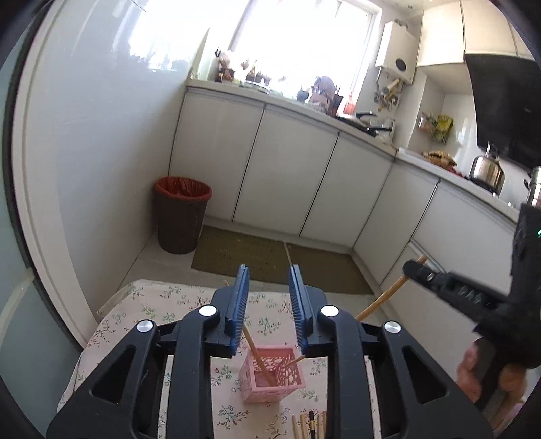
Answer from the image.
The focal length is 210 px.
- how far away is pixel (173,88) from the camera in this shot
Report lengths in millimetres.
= 670
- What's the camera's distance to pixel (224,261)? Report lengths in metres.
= 0.966
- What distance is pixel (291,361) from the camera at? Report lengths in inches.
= 10.5
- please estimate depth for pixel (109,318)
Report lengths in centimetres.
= 28.7
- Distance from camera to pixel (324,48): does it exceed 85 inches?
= No
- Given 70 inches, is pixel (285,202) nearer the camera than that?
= Yes
